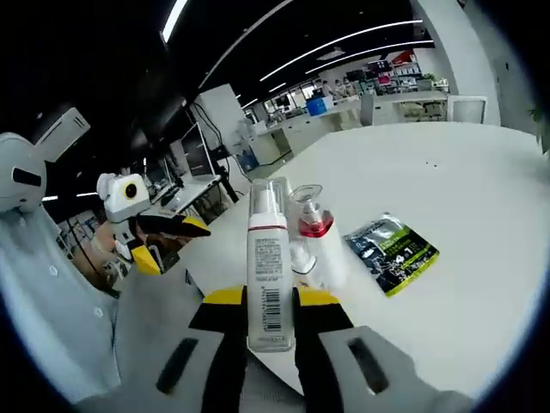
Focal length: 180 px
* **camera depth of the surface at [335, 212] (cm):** 42
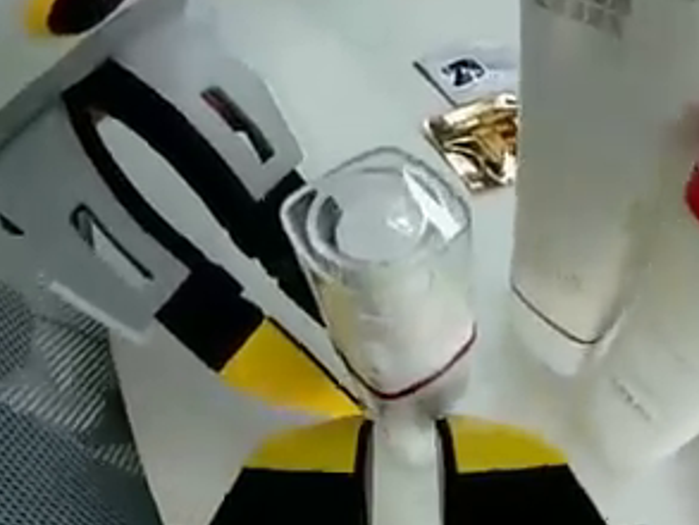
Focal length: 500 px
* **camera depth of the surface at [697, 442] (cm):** 14
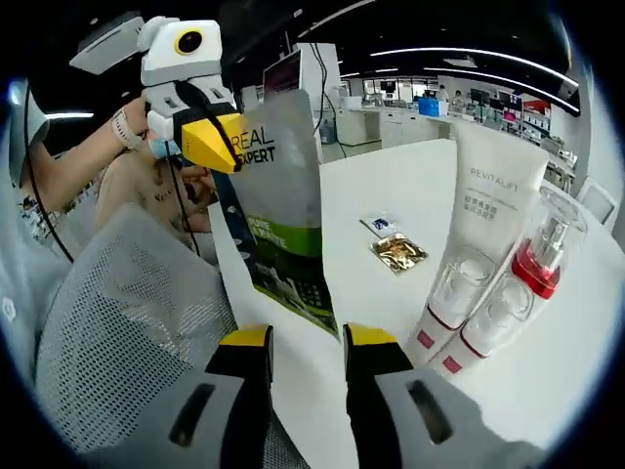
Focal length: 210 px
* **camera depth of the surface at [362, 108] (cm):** 275
